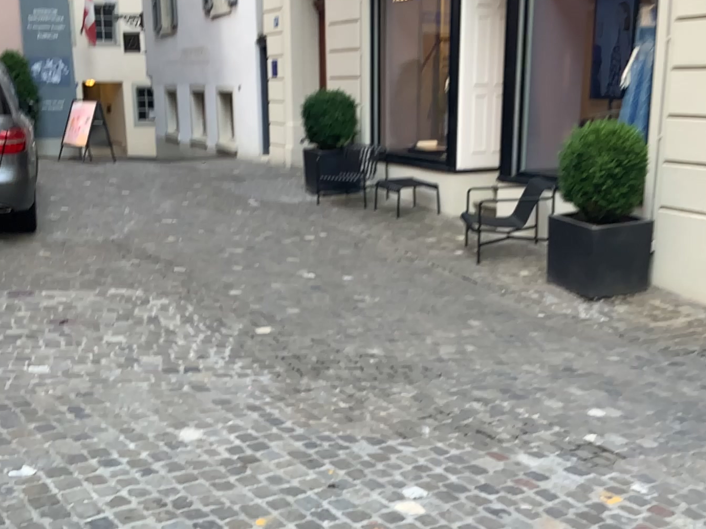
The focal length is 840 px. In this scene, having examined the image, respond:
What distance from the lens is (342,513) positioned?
3.02 metres

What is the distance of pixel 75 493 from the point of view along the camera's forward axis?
3001mm

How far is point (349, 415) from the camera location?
4.04 meters

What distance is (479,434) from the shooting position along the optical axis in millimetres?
3948

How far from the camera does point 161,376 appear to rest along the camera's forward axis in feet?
14.4

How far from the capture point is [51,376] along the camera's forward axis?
166 inches

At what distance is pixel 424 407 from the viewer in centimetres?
426

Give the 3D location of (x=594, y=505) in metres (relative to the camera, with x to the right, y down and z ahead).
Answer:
(0.95, 0.95, 3.28)

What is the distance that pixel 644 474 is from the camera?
3.64 meters

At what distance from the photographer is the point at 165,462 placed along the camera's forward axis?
10.9 feet

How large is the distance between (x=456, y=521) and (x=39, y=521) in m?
1.44

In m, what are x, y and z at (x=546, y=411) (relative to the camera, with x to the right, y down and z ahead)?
(1.02, 0.77, 4.39)

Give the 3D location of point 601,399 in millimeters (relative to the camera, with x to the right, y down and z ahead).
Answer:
(1400, 762, 4701)
